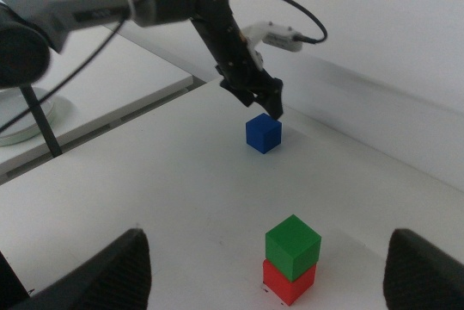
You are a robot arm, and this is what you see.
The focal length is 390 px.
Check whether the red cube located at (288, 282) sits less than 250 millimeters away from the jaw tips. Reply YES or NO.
NO
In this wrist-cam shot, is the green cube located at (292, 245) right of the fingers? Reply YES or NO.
YES
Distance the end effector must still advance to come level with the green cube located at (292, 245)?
Still 0.300 meters.
